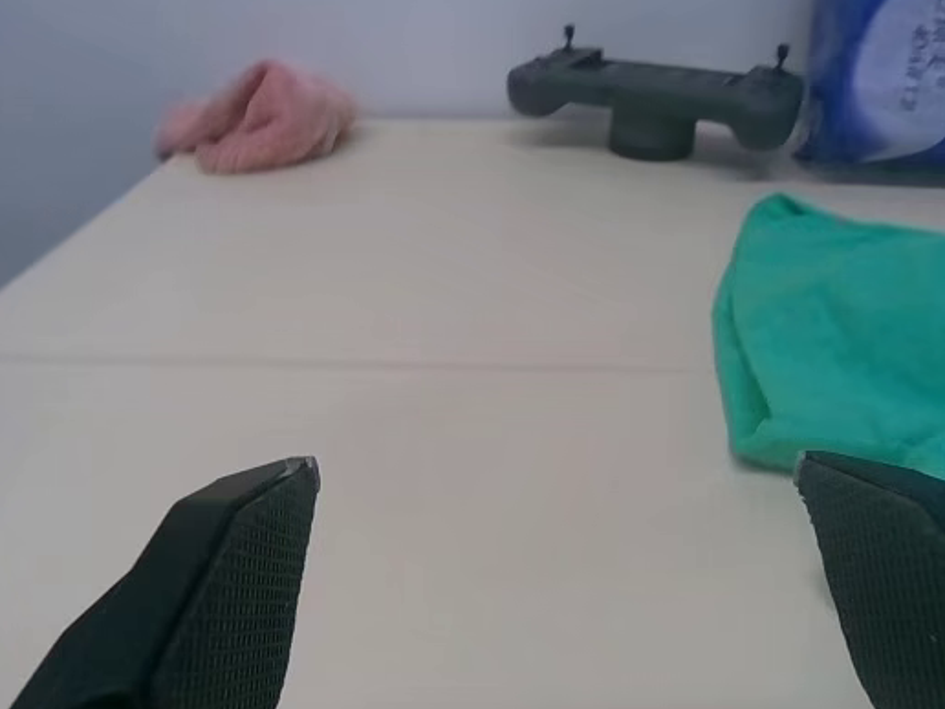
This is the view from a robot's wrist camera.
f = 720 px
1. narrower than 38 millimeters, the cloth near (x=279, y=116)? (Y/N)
N
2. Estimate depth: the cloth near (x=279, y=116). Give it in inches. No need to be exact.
Around 20 inches
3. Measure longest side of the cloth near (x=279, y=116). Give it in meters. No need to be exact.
Around 0.15 meters
